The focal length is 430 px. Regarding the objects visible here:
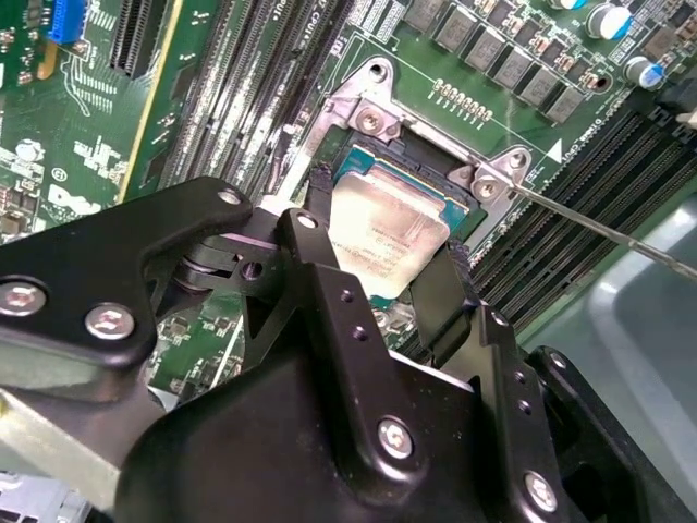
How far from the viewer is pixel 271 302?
110 millimetres

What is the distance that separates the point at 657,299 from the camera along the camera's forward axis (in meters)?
0.153

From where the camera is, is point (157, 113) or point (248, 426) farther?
point (157, 113)

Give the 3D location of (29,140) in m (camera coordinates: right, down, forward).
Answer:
(-0.111, -0.042, 0.149)

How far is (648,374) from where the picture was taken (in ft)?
0.470

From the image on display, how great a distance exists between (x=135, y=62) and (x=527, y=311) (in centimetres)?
17.0

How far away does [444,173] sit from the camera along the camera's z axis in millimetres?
150

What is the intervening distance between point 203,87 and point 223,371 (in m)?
0.136

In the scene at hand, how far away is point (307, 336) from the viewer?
3.23 inches

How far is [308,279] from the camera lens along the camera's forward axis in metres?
0.087

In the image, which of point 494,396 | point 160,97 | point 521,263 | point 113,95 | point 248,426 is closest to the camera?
point 248,426

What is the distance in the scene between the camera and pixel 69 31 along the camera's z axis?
0.405 ft

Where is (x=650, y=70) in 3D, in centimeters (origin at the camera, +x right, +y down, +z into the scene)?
(8.7, -5.4, 12.2)

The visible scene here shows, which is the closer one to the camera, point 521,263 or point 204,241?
point 204,241

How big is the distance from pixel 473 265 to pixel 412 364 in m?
0.092

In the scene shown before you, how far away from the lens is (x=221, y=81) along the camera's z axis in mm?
134

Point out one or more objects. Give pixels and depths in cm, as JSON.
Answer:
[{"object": "silver-topped cpu", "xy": [391, 223], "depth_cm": 14.5}, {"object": "thin locking lever", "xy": [585, 221], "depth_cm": 11.6}]

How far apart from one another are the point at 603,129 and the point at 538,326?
0.086 m
